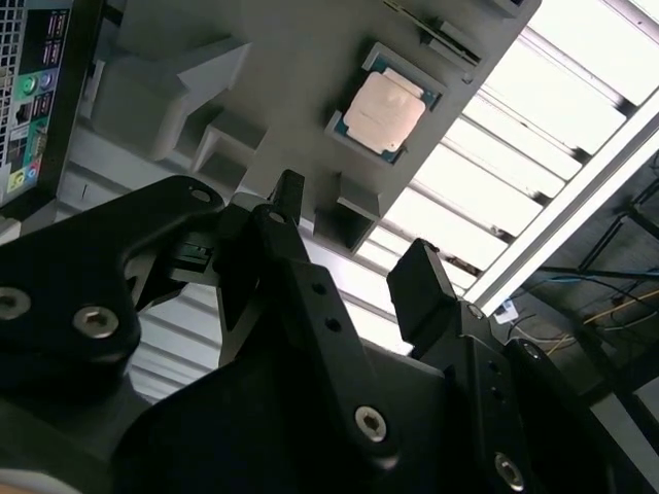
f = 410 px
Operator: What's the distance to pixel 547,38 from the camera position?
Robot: approx. 25.6 centimetres
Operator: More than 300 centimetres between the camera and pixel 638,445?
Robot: no
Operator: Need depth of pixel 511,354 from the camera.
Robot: approx. 10.8 centimetres
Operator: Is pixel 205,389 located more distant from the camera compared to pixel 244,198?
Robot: no
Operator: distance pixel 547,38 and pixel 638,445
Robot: approx. 167.3 centimetres
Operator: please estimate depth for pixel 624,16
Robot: approx. 24.9 centimetres
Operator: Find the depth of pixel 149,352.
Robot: approx. 41.4 centimetres
